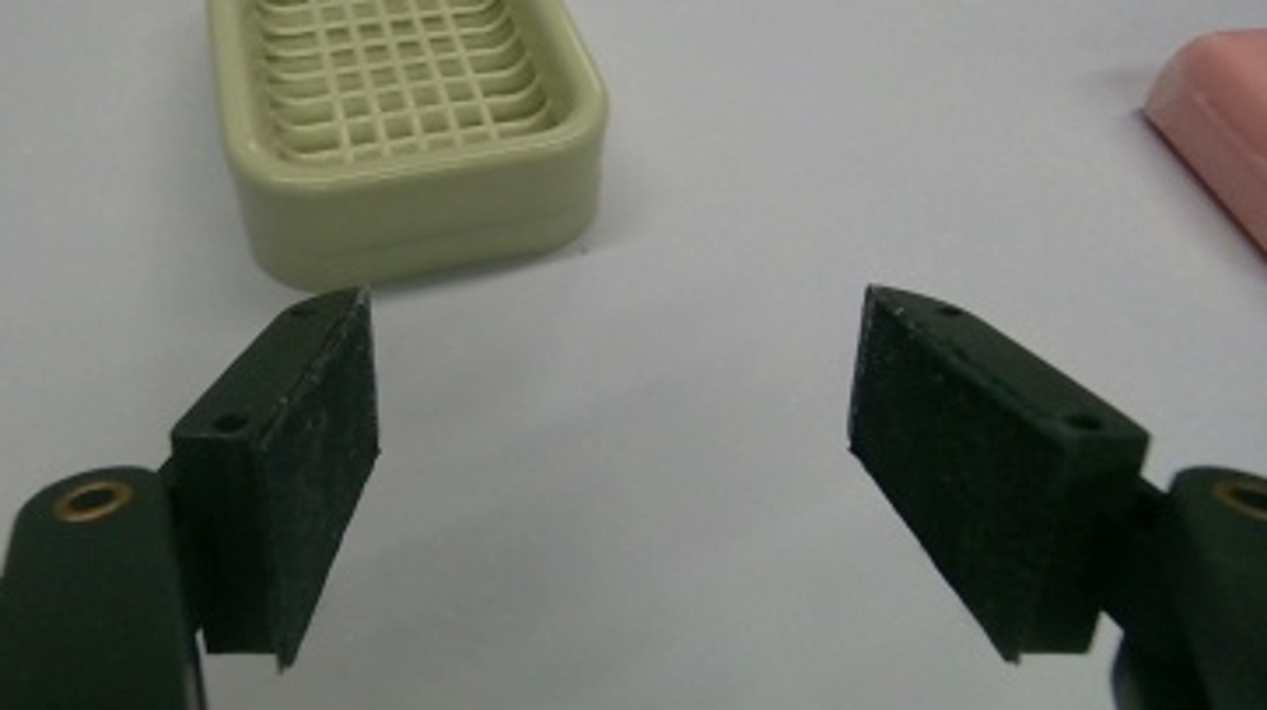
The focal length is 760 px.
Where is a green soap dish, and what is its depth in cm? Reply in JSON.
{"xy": [407, 68], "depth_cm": 19.8}
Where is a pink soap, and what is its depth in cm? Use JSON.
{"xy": [1226, 127], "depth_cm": 20.4}
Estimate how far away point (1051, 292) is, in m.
0.19
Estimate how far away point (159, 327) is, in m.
0.17
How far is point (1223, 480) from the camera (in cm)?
6.4
